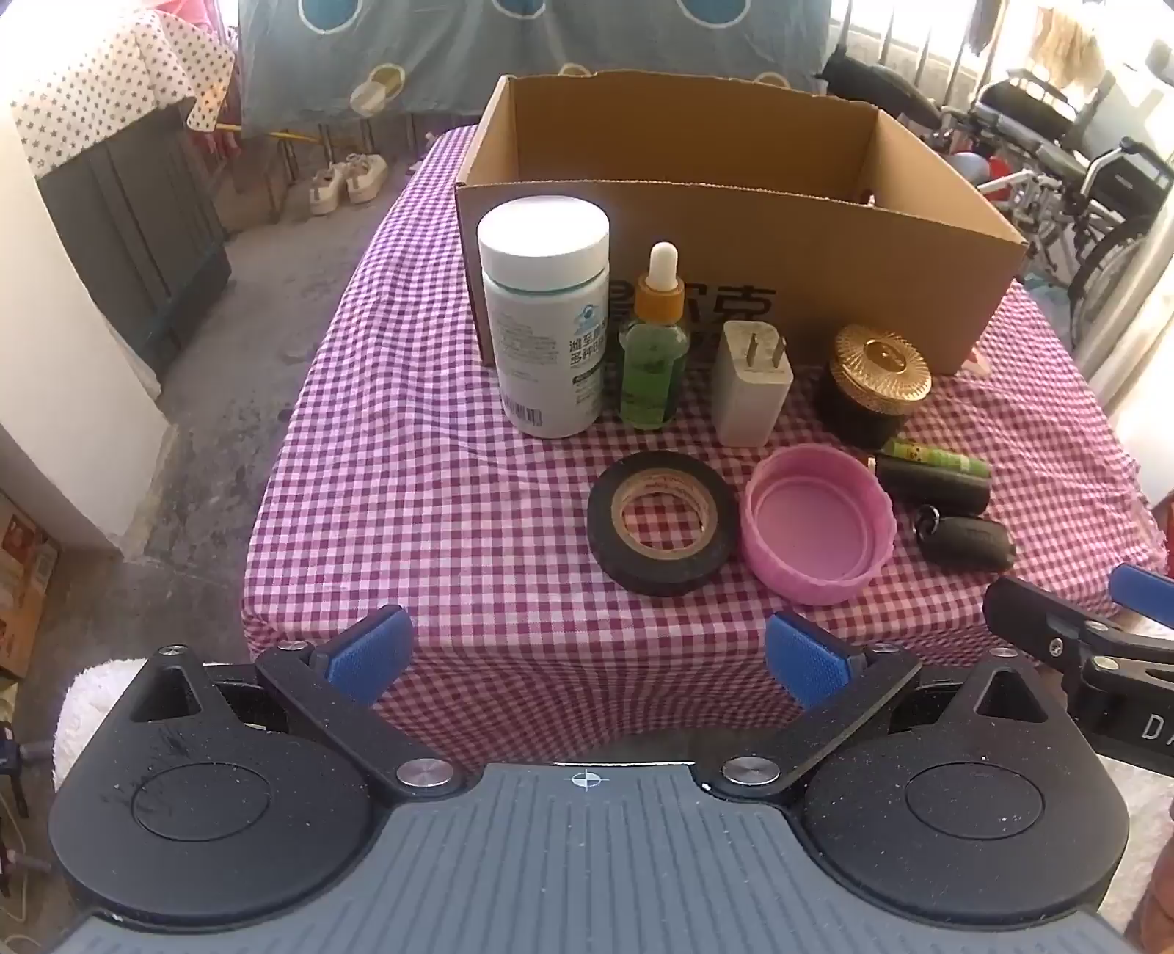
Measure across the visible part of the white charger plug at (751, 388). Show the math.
Actual size ≈ 6.2 cm
Edge pixels: (748, 448), (756, 321)
Size in pixels = √((756 - 748)² + (448 - 321)²) = 127 px
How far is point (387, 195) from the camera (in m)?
1.346
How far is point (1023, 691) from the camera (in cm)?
6.7
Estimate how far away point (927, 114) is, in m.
0.876
